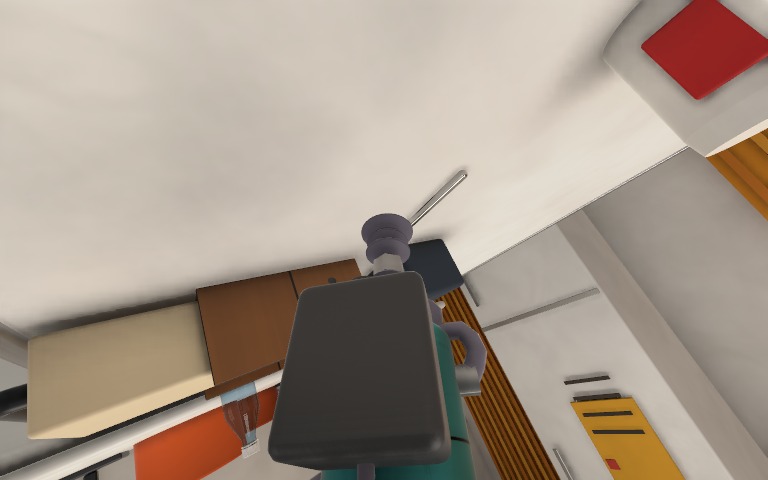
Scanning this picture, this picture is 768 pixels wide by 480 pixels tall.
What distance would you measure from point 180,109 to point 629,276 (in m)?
2.414

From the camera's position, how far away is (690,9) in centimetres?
14.1

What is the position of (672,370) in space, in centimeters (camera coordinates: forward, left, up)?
(144.6, -148.9, -67.3)

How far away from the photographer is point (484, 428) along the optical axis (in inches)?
113.20

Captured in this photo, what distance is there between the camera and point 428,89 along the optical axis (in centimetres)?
15.0

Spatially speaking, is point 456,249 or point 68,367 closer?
point 68,367

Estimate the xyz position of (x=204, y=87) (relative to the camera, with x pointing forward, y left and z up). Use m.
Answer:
(0.104, 0.067, 0.057)

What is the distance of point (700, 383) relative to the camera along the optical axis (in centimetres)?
154.6

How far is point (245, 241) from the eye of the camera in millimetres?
213

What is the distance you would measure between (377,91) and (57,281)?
0.216 metres

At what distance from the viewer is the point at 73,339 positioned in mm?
201

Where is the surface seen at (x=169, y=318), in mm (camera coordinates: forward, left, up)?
(236, 180, -66)

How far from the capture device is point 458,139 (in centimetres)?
20.7

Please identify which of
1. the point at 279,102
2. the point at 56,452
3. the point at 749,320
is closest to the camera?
the point at 279,102

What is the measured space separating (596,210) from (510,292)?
946mm

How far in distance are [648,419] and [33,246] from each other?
7.112ft

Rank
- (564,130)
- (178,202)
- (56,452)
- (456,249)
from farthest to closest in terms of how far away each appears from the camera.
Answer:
(56,452) → (456,249) → (564,130) → (178,202)

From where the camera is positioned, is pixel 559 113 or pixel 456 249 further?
pixel 456 249

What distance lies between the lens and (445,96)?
0.160 metres

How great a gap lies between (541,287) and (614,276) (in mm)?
423

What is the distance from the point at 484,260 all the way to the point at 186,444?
1.473 m

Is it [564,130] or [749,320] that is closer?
[564,130]

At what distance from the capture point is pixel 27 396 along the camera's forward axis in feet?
0.591
